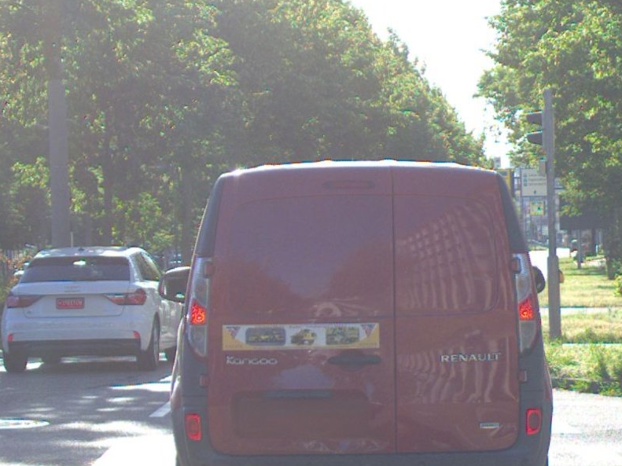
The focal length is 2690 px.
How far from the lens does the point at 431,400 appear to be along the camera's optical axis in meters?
11.7

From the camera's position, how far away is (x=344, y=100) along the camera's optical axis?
72048 millimetres

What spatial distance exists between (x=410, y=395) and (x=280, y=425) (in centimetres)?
58

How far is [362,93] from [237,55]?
66.5 feet

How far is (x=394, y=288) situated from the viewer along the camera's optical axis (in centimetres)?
1166

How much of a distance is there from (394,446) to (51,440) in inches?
315

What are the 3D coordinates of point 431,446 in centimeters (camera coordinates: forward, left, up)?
(1164, -52, -92)

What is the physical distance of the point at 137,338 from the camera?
29.5 meters

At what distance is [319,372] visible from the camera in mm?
11656

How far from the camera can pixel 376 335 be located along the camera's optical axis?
11668 millimetres

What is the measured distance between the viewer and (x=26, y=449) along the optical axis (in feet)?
60.8

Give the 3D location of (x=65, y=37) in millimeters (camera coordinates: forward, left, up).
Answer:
(42728, 3857, 3059)

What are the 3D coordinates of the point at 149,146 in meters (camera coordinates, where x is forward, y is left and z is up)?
(50.57, 3.02, 1.61)

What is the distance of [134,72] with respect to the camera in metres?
43.0

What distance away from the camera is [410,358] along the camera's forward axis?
11676mm

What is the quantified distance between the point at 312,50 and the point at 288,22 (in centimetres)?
1008

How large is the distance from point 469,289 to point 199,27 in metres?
38.8
